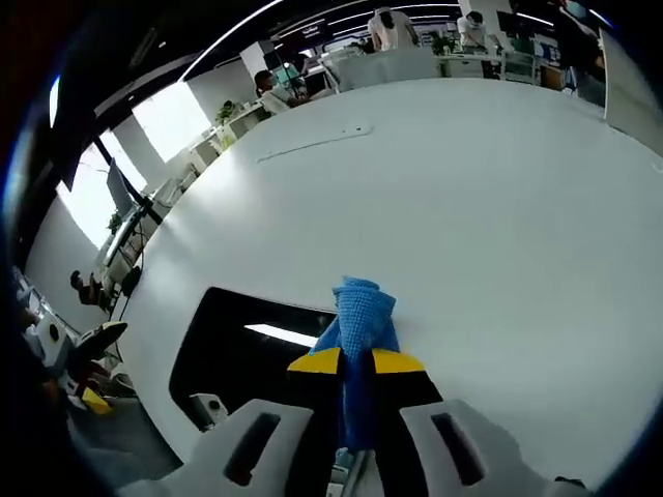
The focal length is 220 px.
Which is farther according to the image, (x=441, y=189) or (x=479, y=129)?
(x=479, y=129)

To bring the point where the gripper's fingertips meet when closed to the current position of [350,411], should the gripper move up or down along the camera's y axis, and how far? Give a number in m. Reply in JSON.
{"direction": "down", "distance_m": 0.017}

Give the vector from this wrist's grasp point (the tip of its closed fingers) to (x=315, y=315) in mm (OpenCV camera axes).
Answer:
(-33, -4, 39)

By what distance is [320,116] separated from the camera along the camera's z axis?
58.8 centimetres

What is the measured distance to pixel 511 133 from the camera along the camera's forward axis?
0.251 m

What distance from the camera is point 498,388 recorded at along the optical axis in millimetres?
91

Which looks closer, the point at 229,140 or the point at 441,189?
the point at 441,189

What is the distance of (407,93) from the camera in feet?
1.733

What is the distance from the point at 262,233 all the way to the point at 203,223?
21.4cm

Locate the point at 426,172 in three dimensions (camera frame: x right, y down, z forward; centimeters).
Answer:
(10.2, -9.7, 24.2)

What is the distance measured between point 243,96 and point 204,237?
5716 mm

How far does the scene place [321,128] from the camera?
19.05 inches

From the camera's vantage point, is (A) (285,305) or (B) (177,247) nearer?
(A) (285,305)

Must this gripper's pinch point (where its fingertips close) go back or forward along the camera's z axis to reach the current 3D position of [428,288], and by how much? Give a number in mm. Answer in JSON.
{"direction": "forward", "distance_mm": 26}

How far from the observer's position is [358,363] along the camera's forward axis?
0.090m

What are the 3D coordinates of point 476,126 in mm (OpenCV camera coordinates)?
(235, -221, 287)

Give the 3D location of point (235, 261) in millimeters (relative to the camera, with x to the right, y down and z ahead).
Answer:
(-137, 13, 254)

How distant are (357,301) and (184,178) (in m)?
5.017

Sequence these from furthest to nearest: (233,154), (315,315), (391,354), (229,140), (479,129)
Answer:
(229,140)
(233,154)
(479,129)
(315,315)
(391,354)

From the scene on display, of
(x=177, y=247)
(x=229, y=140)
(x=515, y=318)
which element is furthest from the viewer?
(x=229, y=140)

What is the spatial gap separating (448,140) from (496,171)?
10.7 centimetres

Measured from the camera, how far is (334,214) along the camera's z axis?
0.244 meters

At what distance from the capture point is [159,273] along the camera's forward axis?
1.111 ft

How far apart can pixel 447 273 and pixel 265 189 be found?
0.319 metres

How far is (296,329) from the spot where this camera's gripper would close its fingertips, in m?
0.061

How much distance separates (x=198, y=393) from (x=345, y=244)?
219mm

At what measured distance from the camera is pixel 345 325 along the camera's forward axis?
100mm
